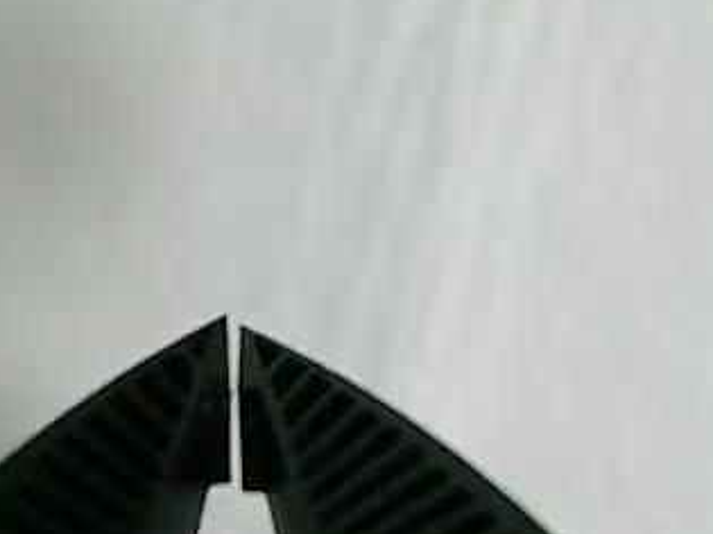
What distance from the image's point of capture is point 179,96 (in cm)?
19.7

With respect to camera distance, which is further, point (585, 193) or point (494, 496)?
point (585, 193)

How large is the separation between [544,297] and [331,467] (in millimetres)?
97

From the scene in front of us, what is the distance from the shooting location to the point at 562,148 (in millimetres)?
192

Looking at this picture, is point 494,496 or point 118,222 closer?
point 494,496

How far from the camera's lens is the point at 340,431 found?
113mm

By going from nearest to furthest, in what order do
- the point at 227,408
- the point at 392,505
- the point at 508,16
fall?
the point at 392,505 < the point at 227,408 < the point at 508,16

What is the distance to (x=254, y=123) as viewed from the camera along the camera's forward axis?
0.20m

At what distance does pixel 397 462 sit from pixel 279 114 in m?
0.10

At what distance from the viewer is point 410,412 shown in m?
0.20

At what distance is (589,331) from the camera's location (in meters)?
0.20

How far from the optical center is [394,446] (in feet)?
0.36

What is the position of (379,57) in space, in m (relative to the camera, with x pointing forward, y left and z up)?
(0.193, -0.004, 0.040)

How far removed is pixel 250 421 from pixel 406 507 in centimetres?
2.9

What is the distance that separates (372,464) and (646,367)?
102 millimetres

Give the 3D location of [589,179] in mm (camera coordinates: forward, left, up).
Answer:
(192, -43, 16)

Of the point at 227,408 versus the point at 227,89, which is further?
the point at 227,89

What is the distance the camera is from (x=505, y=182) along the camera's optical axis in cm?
19.3

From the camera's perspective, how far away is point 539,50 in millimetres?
191

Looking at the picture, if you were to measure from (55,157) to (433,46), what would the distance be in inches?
3.05

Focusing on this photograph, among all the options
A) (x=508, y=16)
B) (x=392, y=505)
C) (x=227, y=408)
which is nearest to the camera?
(x=392, y=505)

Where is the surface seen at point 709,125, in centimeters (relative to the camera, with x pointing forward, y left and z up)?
(19.1, -6.5, 2.6)

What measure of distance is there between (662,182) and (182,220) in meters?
0.09
